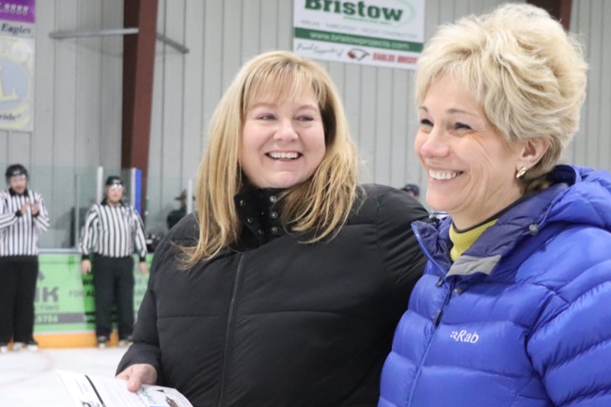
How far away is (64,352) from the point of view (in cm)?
734

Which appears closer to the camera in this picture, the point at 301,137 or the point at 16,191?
the point at 301,137

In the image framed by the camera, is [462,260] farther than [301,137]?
No

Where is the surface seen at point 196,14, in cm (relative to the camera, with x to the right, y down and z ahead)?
(-143, -249, 1085)

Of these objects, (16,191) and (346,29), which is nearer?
(16,191)

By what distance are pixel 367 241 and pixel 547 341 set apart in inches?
20.9

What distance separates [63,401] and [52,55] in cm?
589

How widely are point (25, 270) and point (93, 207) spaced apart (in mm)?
877

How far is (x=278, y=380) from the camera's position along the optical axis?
138cm

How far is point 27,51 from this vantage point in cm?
974

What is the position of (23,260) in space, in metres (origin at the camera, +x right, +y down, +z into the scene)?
(-2.53, 0.52, 7.37)

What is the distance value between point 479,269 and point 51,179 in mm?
7491

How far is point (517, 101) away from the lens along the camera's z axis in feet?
3.41

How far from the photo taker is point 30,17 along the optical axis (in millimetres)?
9762

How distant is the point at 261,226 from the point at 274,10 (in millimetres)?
10116

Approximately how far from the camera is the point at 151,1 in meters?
9.76

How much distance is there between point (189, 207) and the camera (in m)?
9.18

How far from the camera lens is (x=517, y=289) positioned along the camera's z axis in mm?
1022

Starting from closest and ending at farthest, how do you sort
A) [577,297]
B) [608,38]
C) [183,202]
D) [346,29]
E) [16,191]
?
[577,297], [16,191], [183,202], [346,29], [608,38]

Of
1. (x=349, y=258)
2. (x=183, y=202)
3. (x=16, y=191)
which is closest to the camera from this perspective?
(x=349, y=258)

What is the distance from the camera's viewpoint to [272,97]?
152 cm

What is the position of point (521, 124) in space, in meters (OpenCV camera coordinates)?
(0.28, -0.10, 1.05)

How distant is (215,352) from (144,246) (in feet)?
22.2
